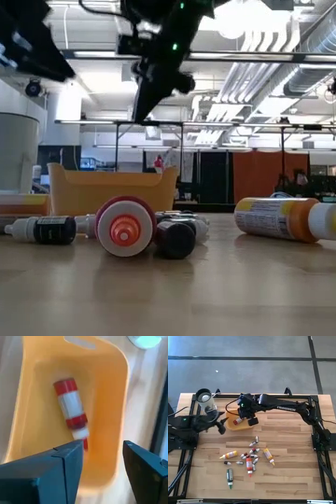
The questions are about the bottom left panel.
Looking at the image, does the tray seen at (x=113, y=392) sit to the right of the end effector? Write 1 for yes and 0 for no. 1
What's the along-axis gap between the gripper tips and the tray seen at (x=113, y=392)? Still 14.3cm.
